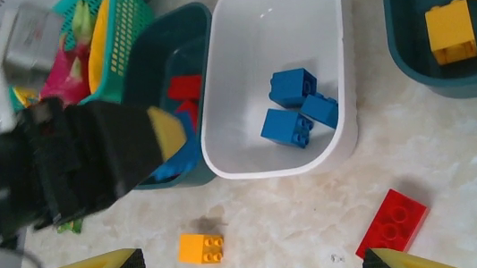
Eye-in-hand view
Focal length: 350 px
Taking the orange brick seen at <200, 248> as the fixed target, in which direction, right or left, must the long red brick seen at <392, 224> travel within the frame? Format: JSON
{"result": "left"}
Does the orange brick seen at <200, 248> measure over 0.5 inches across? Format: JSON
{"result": true}
